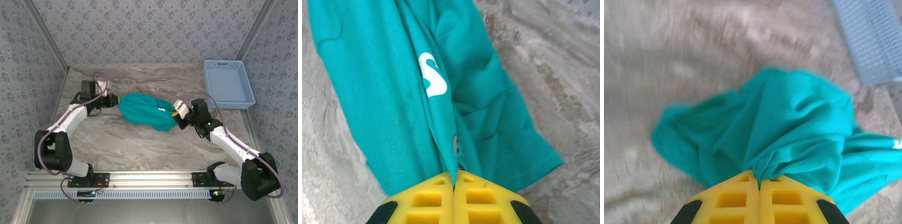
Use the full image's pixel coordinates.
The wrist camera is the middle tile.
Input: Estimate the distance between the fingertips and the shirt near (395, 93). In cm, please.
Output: 6.2 centimeters
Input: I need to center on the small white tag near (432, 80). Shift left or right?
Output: left
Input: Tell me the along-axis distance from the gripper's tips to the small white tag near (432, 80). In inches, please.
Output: 1.4 inches
